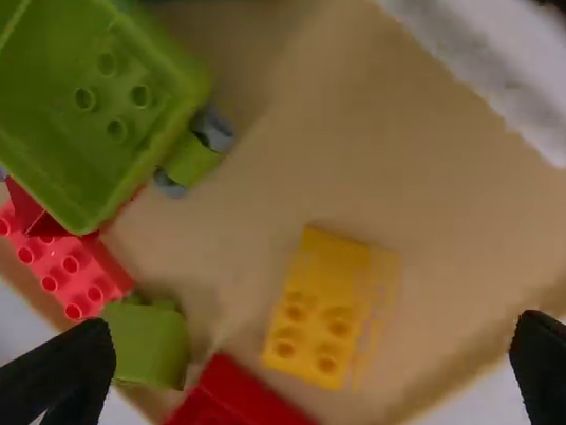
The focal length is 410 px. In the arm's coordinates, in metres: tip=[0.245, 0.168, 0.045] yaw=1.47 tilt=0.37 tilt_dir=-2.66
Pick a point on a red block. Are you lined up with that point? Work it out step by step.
Red block: at (240, 407)
Spot straight below the gripper: (349, 250)
Error right in the image ≈ -0.045 m
Error up in the image ≈ -0.070 m
Image right, in the arm's axes = (cos(yaw), sin(yaw)) = (cos(1.47), sin(1.47)) = (0.101, 0.995)
Image up, in the arm's axes = (-sin(yaw), cos(yaw)) = (-0.995, 0.101)
Move = error right × image right + error up × image up = -0.045 × (0.101, 0.995) + (-0.070) × (-0.995, 0.101) = (0.065, -0.052) m
Goal = tip + move = (0.245, 0.168) + (0.065, -0.052) = (0.310, 0.116) m
Length of the move = √(0.065² + (-0.052)²) = 0.083 m
Lined up (within 0.02 m)? 0.083 ≥ 0.02, so no
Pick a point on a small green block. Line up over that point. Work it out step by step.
Small green block: at (149, 344)
Spot straight below the gripper: (349, 250)
Error right in the image ≈ -0.083 m
Error up in the image ≈ -0.043 m
Image right, in the arm's axes = (cos(yaw), sin(yaw)) = (cos(1.47), sin(1.47)) = (0.101, 0.995)
Image up, in the arm's axes = (-sin(yaw), cos(yaw)) = (-0.995, 0.101)
Move = error right × image right + error up × image up = -0.083 × (0.101, 0.995) + (-0.043) × (-0.995, 0.101) = (0.034, -0.087) m
Goal = tip + move = (0.245, 0.168) + (0.034, -0.087) = (0.279, 0.081) m
Length of the move = √(0.034² + (-0.087)²) = 0.093 m
Already lined up (within 0.02 m)? 0.093 ≥ 0.02, so no
